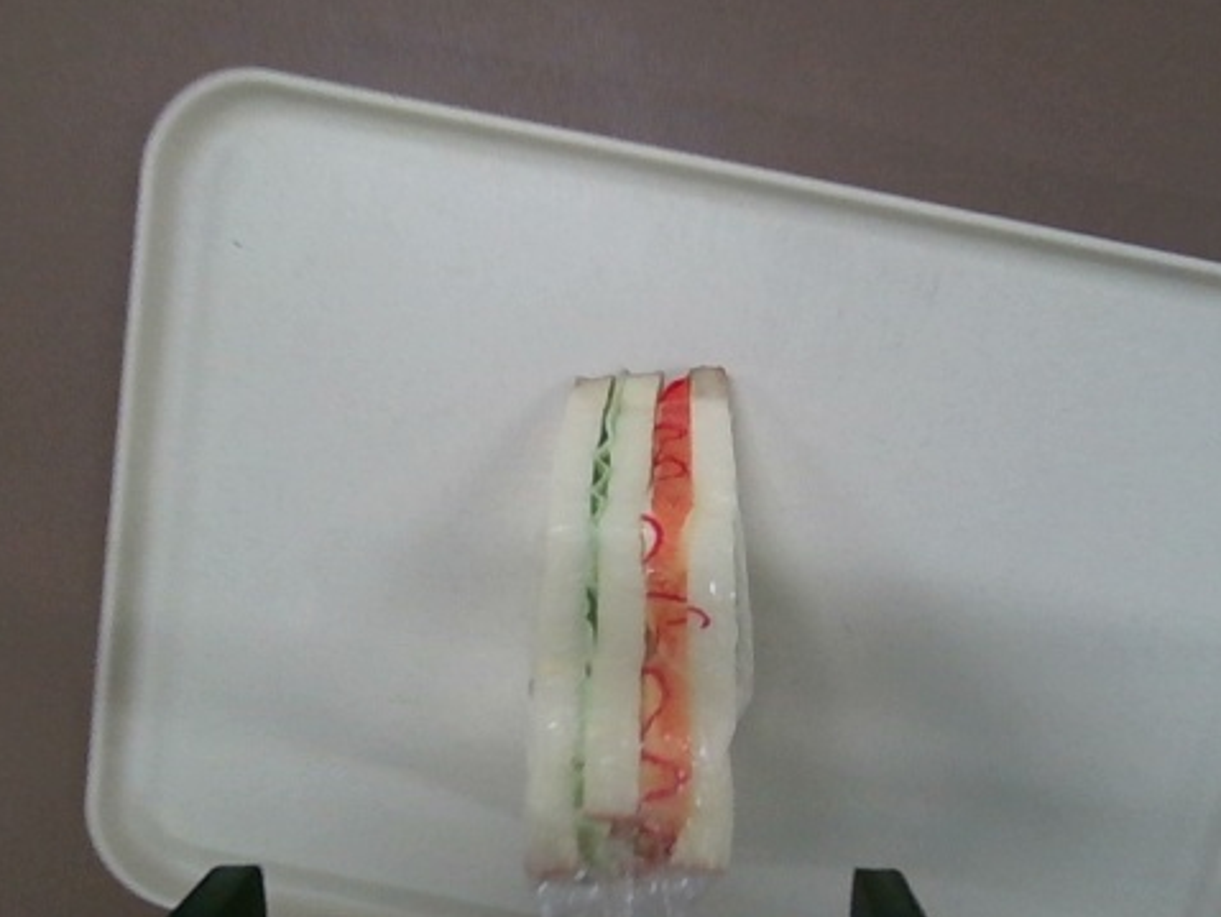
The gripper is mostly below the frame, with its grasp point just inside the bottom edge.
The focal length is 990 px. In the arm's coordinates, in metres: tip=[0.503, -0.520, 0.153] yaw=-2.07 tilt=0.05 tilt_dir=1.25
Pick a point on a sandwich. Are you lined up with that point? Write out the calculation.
Sandwich: pixel (639, 634)
Going straight down, the gripper lands at: (603, 735)
Offset right in the picture ≈ 0.008 m
Offset up in the picture ≈ 0.023 m
Picture right, in the arm's axes = (cos(yaw), sin(yaw)) = (cos(-2.07), sin(-2.07)) = (-0.479, -0.878)
Picture up, in the arm's axes = (-sin(yaw), cos(yaw)) = (0.878, -0.479)
Move = offset right · picture right + offset up · picture up = 0.008 · (-0.479, -0.878) + 0.023 · (0.878, -0.479) = (0.016, -0.018) m
Goal = tip + move = (0.503, -0.520) + (0.016, -0.018) = (0.519, -0.538) m
Length of the move = √(0.016² + (-0.018)²) = 0.024 m
Lined up (within 0.02 m)? 0.024 ≥ 0.02, so no
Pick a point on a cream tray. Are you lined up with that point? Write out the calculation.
Cream tray: pixel (1015, 476)
Going straight down, the gripper lands at: (603, 735)
Offset right in the picture ≈ 0.116 m
Offset up in the picture ≈ 0.054 m
Picture right, in the arm's axes = (cos(yaw), sin(yaw)) = (cos(-2.07), sin(-2.07)) = (-0.479, -0.878)
Picture up, in the arm's axes = (-sin(yaw), cos(yaw)) = (0.878, -0.479)
Move = offset right · picture right + offset up · picture up = 0.116 · (-0.479, -0.878) + 0.054 · (0.878, -0.479) = (-0.008, -0.128) m
Goal = tip + move = (0.503, -0.520) + (-0.008, -0.128) = (0.495, -0.648) m
Length of the move = √((-0.008)² + (-0.128)²) = 0.128 m
Lined up (within 0.02 m)? 0.128 ≥ 0.02, so no
